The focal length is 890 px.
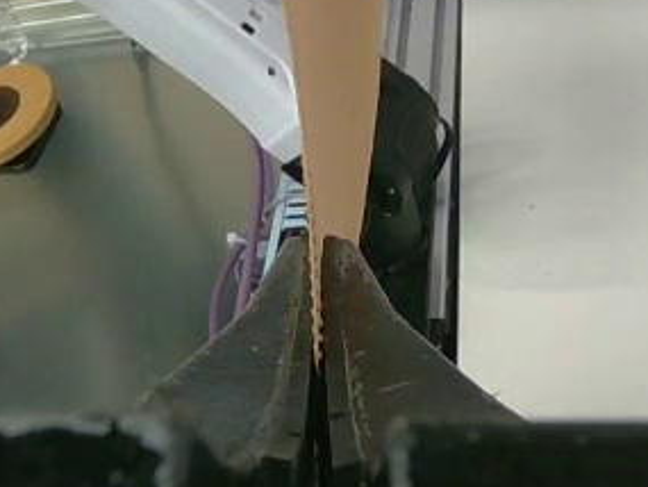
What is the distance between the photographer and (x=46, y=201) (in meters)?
0.732

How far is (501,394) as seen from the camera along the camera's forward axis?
0.538 meters

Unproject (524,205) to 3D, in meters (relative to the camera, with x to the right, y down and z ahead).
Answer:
(0.137, -0.027, 0.612)

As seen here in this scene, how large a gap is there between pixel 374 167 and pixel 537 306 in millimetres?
148

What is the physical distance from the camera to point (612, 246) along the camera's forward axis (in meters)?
0.574

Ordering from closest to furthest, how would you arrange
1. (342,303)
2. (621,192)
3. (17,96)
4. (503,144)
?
(342,303) < (621,192) < (503,144) < (17,96)

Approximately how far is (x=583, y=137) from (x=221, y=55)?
0.942 feet

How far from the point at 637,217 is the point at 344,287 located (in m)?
0.509

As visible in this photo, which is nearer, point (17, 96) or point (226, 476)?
point (226, 476)

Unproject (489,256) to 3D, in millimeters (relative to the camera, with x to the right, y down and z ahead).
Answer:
(110, 7, 596)

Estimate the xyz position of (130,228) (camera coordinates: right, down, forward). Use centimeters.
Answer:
(-14.8, -1.2, 68.7)

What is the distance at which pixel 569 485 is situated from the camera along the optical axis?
1.30 inches

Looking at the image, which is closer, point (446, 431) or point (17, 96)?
point (446, 431)

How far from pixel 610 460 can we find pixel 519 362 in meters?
0.528

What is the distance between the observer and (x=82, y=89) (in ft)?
2.641

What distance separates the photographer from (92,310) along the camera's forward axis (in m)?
0.652

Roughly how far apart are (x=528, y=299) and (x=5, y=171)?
45.9 centimetres

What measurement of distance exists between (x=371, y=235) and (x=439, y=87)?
19.6 centimetres

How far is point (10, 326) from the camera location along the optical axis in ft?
2.175

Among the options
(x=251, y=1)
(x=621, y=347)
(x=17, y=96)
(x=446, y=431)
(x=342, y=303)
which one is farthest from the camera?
(x=17, y=96)

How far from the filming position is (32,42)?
2.858 feet

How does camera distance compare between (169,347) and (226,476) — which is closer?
(226,476)

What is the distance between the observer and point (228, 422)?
0.252 feet
